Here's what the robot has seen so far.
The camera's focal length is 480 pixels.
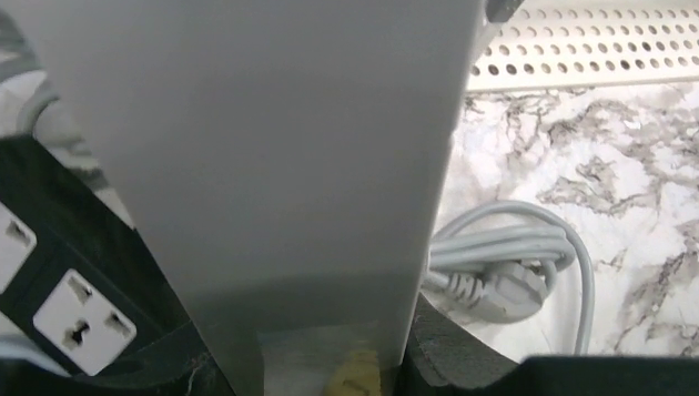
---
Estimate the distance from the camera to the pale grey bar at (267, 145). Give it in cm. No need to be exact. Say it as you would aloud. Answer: Five centimetres
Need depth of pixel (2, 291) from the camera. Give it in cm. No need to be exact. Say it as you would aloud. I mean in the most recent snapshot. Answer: Nineteen centimetres
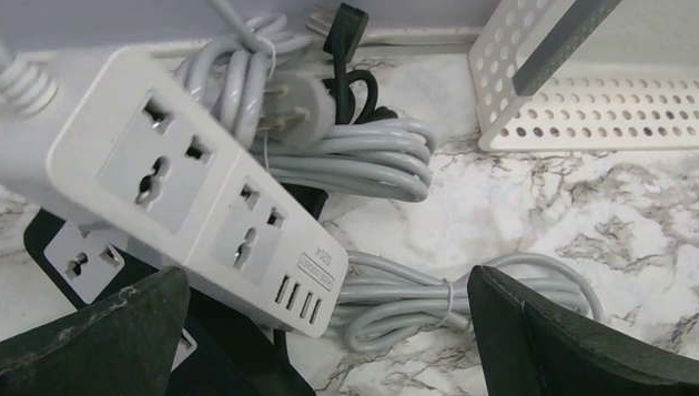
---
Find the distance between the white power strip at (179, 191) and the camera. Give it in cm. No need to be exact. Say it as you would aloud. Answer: Fifteen centimetres
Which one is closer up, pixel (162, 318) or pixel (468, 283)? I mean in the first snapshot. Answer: Pixel (162, 318)
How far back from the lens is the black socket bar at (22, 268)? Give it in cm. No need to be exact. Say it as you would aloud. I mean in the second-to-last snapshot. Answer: Eighteen centimetres
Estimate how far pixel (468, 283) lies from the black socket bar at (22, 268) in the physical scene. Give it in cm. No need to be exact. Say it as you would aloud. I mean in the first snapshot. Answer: Twenty centimetres
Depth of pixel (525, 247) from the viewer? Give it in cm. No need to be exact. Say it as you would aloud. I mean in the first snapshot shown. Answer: Twenty-five centimetres
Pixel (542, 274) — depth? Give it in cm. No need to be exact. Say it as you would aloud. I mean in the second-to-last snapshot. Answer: Twenty-eight centimetres
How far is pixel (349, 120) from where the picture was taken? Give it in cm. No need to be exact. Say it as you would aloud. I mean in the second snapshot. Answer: Twenty-eight centimetres
